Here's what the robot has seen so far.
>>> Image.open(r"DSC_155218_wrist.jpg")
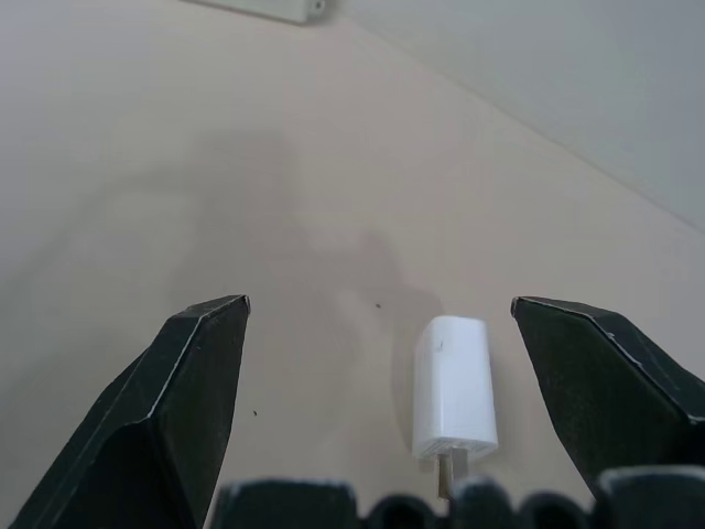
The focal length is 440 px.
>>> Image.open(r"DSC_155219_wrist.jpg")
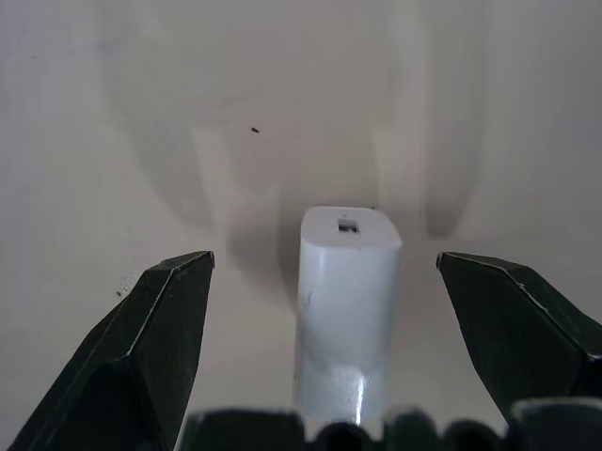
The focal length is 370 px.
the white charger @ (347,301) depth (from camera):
3 inches.
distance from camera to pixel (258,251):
5 inches.
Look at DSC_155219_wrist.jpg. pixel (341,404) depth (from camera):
4 inches.
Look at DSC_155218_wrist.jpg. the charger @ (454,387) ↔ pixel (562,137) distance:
10 inches.
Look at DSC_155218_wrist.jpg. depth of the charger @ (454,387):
6 inches.
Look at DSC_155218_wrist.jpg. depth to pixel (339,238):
9 inches.
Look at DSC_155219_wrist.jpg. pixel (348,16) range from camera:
4 inches.
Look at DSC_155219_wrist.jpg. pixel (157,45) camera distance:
4 inches.
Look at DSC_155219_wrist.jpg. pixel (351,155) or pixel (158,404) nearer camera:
Pixel (158,404).
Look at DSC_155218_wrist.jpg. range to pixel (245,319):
4 inches.
